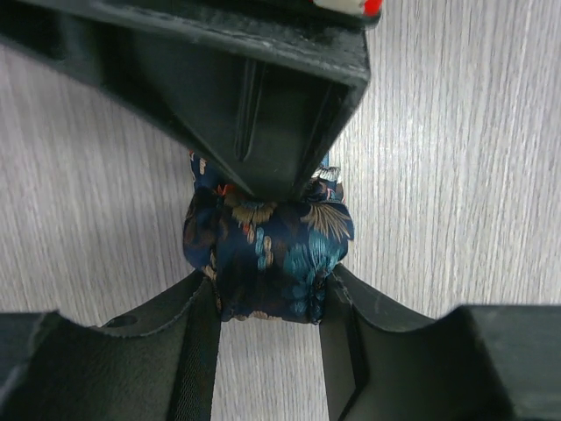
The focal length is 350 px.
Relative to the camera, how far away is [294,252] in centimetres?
10.4

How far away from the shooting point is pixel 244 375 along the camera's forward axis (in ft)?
0.591

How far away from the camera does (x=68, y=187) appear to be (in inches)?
6.06

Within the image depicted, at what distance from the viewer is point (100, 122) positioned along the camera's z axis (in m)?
0.148

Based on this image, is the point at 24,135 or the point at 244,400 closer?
the point at 24,135

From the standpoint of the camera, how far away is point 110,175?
153 millimetres

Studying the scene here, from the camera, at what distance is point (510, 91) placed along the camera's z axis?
152mm

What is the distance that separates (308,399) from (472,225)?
0.409 ft

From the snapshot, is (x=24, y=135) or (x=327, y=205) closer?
(x=327, y=205)

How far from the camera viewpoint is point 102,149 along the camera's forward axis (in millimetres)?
150

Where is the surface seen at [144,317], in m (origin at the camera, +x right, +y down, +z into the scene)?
(-0.030, 0.023, 0.075)

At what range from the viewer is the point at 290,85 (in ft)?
0.261

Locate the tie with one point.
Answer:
(262, 241)

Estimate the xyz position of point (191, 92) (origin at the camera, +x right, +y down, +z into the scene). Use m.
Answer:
(-0.023, -0.030, 0.087)

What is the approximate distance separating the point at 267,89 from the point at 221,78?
0.038 ft

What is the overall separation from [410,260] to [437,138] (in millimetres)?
59

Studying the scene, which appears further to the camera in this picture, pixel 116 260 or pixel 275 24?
pixel 116 260

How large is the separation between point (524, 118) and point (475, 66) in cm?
3.4
